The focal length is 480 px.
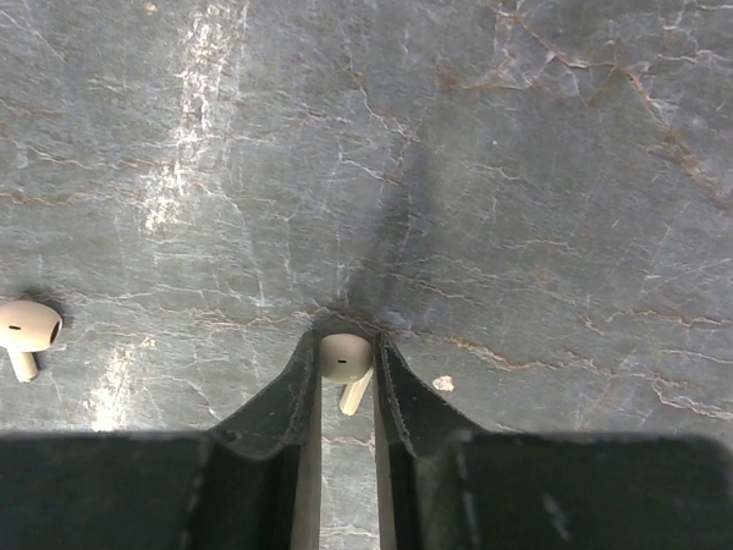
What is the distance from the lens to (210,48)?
4.70 inches

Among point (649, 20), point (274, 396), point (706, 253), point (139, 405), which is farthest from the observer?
point (139, 405)

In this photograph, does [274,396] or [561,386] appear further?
[561,386]

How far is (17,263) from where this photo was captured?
0.142 metres

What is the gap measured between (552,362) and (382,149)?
8.8 centimetres

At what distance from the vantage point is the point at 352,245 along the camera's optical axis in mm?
140

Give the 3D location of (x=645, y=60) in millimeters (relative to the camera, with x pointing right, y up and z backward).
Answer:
(71, 54, -122)

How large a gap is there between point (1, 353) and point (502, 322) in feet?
0.539

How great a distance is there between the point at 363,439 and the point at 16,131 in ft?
0.464

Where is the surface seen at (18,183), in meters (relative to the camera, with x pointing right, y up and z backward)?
(-0.099, 0.026, -0.132)

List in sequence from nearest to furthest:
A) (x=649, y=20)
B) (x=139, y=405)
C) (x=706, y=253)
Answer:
(x=649, y=20) → (x=706, y=253) → (x=139, y=405)

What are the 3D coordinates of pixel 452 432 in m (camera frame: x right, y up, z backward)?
(0.014, -0.025, -0.076)

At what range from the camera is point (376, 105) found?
0.125 metres

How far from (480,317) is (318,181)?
0.213 ft

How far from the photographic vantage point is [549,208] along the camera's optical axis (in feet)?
0.447

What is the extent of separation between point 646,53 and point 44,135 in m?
0.159

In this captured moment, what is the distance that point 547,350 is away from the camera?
15.5 cm

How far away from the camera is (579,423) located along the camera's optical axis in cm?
16.6

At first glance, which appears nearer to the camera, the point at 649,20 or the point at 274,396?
the point at 274,396

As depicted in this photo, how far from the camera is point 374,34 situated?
0.119m

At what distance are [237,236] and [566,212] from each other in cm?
9.5

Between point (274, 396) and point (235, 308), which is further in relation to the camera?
point (235, 308)

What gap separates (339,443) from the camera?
169 mm
